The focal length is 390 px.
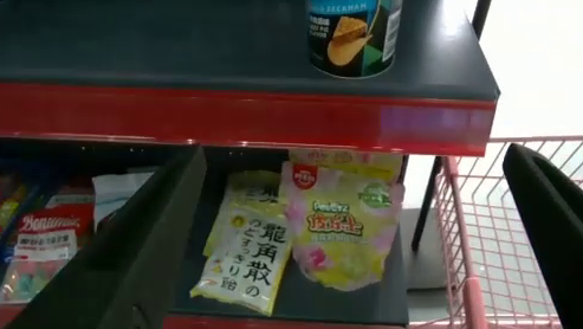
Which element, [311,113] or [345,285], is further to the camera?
[345,285]

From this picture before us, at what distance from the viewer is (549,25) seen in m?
2.268

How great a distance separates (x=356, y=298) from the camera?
595mm

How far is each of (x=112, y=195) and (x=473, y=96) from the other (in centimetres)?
63.1

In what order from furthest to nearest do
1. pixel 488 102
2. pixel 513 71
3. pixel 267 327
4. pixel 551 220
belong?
pixel 513 71
pixel 267 327
pixel 488 102
pixel 551 220

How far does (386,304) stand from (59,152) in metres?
0.683

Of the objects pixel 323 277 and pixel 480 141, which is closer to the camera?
pixel 480 141

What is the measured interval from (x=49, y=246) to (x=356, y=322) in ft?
1.668

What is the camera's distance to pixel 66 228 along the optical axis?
0.661 metres

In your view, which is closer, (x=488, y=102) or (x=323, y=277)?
(x=488, y=102)

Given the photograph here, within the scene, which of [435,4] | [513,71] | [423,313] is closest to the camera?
[435,4]

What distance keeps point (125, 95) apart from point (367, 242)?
36.9 cm

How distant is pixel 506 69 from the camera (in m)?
2.007

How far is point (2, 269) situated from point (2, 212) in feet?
0.363

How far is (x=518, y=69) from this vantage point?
6.578ft

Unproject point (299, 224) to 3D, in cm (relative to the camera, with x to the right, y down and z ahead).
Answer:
(1.2, 8.6, 55.8)

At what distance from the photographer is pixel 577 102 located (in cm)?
181.8

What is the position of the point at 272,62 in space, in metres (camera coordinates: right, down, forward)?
(-0.014, -0.078, 0.297)

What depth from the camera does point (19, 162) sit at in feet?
2.637

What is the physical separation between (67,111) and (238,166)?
0.478 m

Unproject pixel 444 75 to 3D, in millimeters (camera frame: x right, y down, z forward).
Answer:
(110, -64, 272)

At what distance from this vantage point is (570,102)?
182.0cm

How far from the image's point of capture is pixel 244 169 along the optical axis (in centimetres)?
77.0
